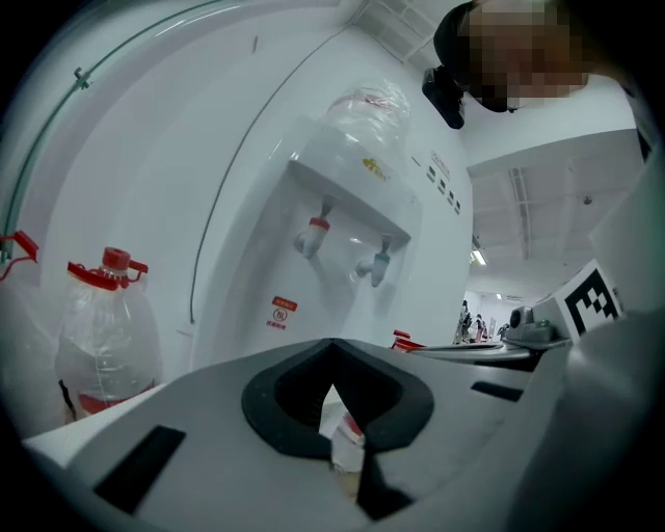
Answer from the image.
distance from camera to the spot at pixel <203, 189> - 0.322 m
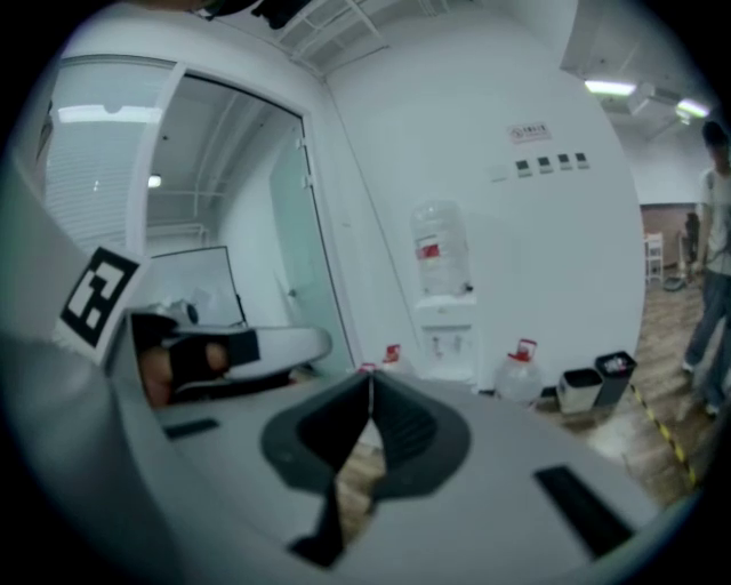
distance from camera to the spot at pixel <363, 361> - 1.133 m
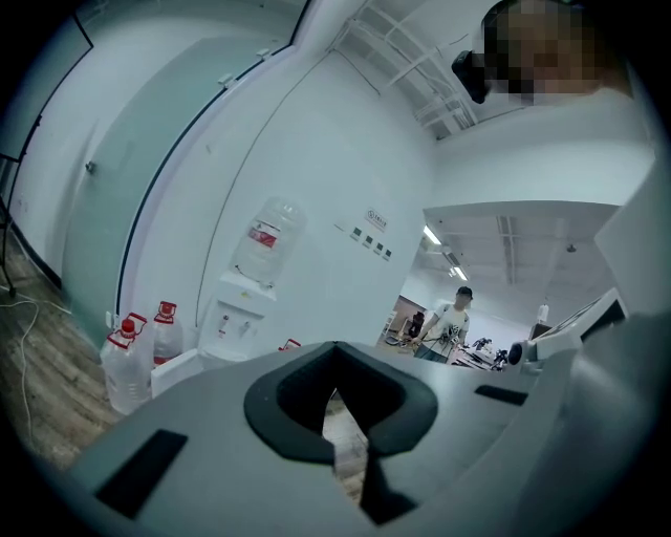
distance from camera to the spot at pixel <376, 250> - 1.326 m
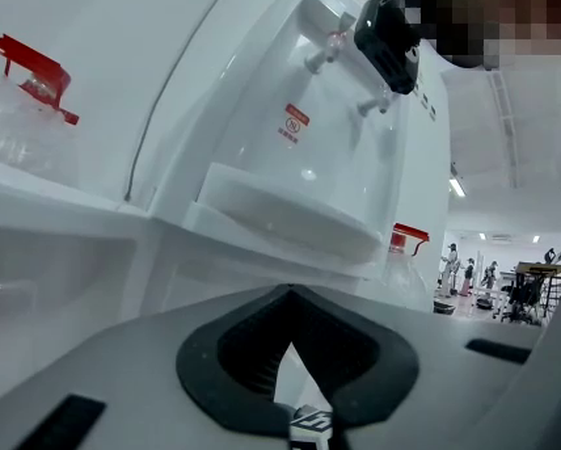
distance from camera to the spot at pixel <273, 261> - 0.231 m
